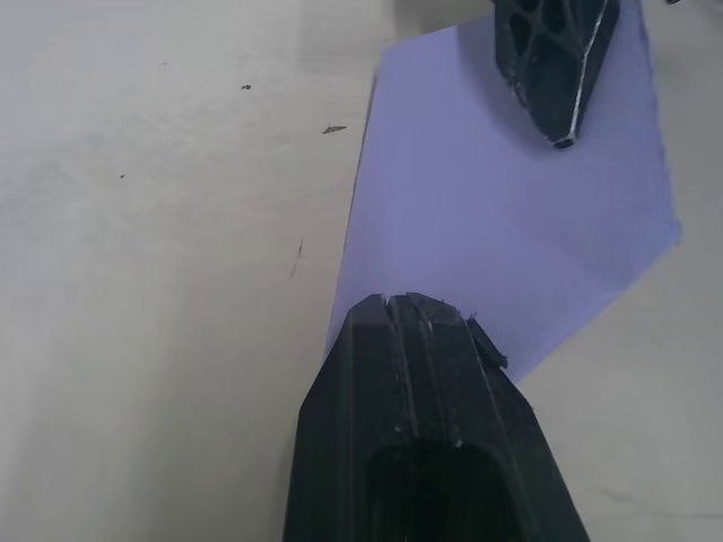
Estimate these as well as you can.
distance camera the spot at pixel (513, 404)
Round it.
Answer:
About 7 cm.
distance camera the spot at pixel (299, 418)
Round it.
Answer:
About 7 cm.
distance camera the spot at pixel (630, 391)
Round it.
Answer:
About 8 cm.
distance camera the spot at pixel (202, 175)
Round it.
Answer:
About 11 cm.
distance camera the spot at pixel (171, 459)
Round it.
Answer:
About 8 cm.
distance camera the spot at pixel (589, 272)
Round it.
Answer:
About 9 cm.
